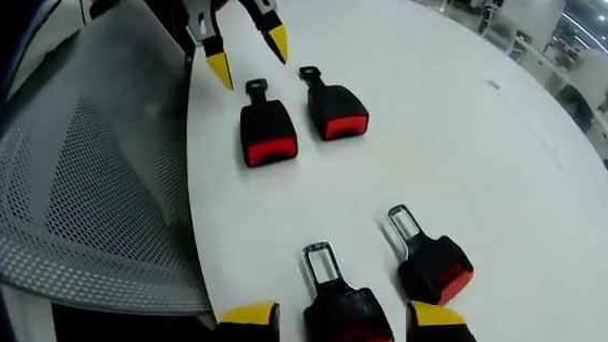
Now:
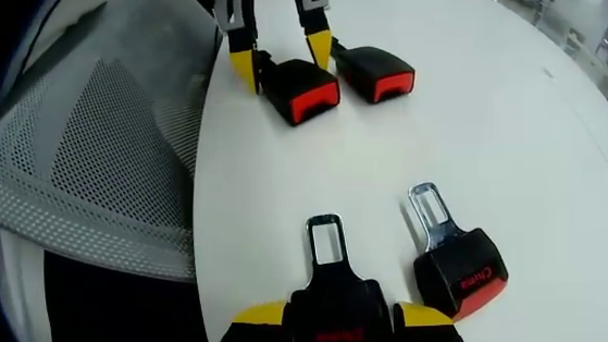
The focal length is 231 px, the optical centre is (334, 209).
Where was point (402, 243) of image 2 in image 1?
[385, 256]
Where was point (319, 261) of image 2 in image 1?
[319, 281]
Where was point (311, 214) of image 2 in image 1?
[305, 244]
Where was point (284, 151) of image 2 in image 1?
[269, 187]
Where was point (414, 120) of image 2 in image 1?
[378, 148]
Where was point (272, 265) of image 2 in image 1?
[278, 290]
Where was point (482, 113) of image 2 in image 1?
[436, 133]
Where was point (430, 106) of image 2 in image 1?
[390, 132]
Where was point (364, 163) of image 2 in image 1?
[342, 192]
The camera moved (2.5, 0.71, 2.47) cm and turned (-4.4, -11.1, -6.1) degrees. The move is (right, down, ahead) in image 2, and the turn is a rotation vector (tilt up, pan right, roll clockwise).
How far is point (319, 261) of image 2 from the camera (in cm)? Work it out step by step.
Match in image 1: (319, 281)
Lens distortion: small
Corrected for the turn = (319, 281) rotated by (4.4, 11.1, 6.1) degrees = (357, 263)
Parallax in x = 357 - 319 = 38 px
Pixels from centre = 357 - 334 = 23 px
Depth = (focal length * move right - pixels from centre * move ahead) / parallax = (231 * 2.5 - 23 * 2.47) / 38 = (577.5 - 56.81) / 38 = 520.69 / 38 = 13.7 cm
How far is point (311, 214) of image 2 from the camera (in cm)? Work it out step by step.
Match in image 1: (305, 244)
Lens distortion: small
Corrected for the turn = (305, 244) rotated by (4.4, 11.1, 6.1) degrees = (347, 225)
Parallax in x = 347 - 311 = 36 px
Pixels from centre = 347 - 334 = 13 px
Depth = (focal length * move right - pixels from centre * move ahead) / parallax = (231 * 2.5 - 13 * 2.47) / 36 = (577.5 - 32.11) / 36 = 545.39 / 36 = 15.1 cm
